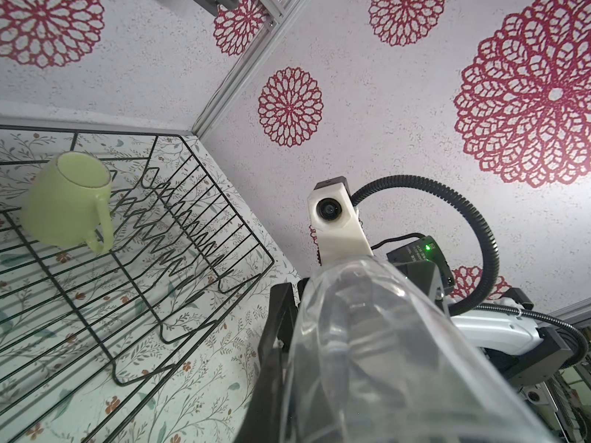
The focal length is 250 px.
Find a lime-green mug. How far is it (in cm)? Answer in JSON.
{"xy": [66, 205], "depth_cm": 29.6}
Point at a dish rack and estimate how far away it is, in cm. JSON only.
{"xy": [64, 316], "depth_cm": 31.2}
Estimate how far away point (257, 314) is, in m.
0.545
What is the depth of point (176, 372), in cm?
37.1
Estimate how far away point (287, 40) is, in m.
0.684
